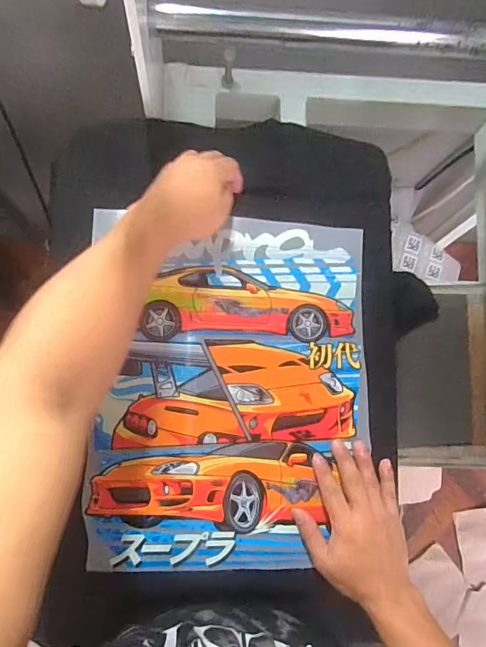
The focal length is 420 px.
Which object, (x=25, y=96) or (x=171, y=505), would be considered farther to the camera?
(x=25, y=96)

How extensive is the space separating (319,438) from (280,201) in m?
0.298

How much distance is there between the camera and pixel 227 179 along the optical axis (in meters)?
0.512

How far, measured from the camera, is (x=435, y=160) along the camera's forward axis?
1.137 meters

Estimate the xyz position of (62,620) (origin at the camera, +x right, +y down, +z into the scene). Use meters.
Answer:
(-0.227, 0.373, 0.468)

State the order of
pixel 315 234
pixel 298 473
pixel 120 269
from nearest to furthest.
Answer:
pixel 120 269 → pixel 298 473 → pixel 315 234

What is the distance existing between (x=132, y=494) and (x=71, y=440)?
212 millimetres

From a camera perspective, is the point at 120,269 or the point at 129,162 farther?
the point at 129,162

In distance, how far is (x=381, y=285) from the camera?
0.550 m

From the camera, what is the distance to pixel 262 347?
0.511m

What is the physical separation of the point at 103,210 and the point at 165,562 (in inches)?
16.57

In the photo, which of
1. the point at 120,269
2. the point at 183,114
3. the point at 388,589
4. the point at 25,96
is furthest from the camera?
the point at 25,96

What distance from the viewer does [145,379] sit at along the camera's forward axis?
48.7cm

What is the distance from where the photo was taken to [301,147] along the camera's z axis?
0.564 metres

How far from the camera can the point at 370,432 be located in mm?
499

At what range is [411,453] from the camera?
60.5cm

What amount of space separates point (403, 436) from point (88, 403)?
474 millimetres

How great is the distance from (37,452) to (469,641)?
5.583 ft

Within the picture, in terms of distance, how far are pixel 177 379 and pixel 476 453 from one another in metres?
0.452

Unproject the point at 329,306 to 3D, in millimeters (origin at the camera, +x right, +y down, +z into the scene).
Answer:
(104, -15, 531)

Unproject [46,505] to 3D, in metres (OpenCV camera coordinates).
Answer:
(-0.114, 0.106, 0.226)

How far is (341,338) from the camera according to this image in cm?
52.0

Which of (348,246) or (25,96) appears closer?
(348,246)
